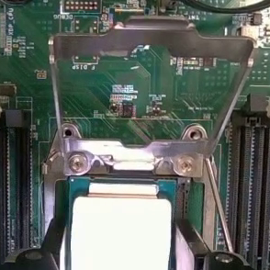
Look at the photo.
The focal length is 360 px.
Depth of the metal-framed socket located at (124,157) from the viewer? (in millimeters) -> 151 mm, roughly.
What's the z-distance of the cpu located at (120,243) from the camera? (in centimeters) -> 13.7 cm or so.
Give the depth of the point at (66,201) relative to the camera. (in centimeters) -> Somewhere near 15.6 cm.
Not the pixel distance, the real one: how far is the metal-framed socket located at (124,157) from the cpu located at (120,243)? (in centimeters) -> roughly 3.5 cm
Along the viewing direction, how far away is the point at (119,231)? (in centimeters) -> Maybe 13.6 cm.
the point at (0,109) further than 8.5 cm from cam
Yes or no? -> Yes.
